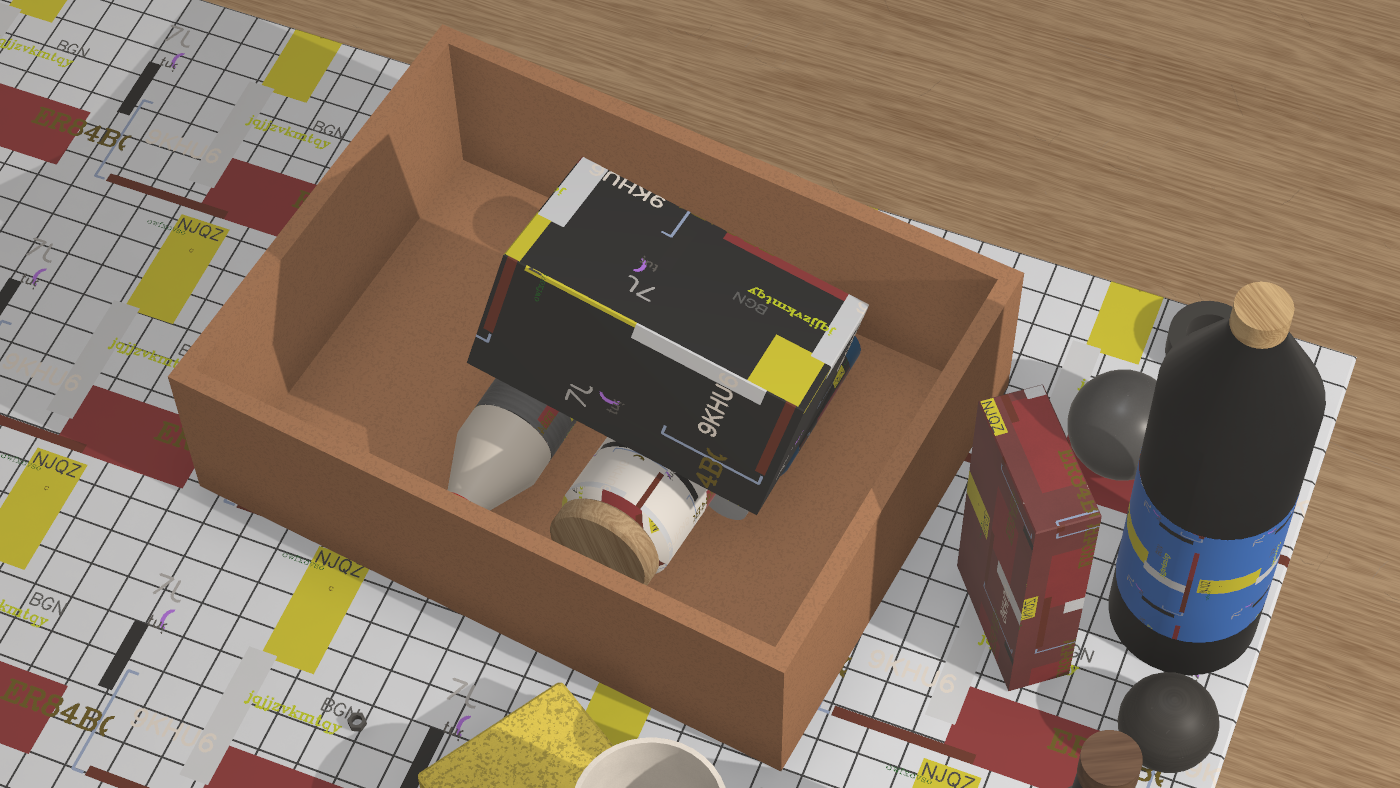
[request] Quick one: depth of the nut near [355, 717]?
[A] 1.7 m
[B] 1.1 m
[reply] [A]
[request] what is distance of the bottle near [1216, 486] to the camera
[A] 1.5 m
[B] 1.0 m
[C] 0.6 m
[reply] [A]
[request] What distance is the spot at pixel [467, 253] from the camera at?
[A] 3.5 m
[B] 1.8 m
[reply] [B]
